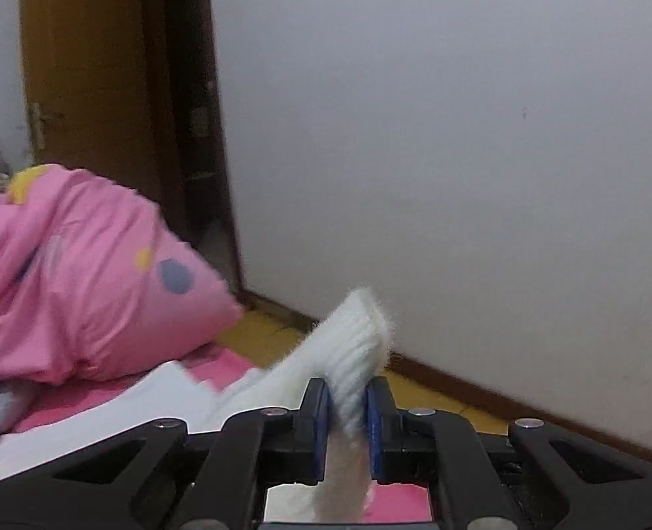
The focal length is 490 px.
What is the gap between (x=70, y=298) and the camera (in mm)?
520

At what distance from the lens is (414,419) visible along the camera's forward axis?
0.094m

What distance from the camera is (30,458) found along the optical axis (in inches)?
15.05

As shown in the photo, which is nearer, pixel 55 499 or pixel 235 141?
pixel 55 499

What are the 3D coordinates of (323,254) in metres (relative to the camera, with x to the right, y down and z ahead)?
(-0.007, -0.034, 1.585)

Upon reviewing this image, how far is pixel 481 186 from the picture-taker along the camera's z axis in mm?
1068

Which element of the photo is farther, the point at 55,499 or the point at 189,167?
the point at 189,167

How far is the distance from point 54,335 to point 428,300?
3.235 ft

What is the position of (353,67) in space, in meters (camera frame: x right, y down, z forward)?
(0.069, -0.525, 1.243)

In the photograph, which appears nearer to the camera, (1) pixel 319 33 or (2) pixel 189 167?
(1) pixel 319 33

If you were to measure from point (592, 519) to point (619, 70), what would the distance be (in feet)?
3.073

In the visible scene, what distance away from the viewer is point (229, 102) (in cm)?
174.7

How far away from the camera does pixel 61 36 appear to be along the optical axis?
1806 mm

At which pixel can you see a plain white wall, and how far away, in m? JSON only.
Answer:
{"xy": [552, 83], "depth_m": 0.855}

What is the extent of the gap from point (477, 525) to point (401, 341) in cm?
139.5

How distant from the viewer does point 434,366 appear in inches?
53.41

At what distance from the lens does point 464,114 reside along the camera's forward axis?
1.038 meters

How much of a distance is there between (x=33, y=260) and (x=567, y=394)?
3.603ft

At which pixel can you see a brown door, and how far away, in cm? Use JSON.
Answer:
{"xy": [82, 43], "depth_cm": 192.1}
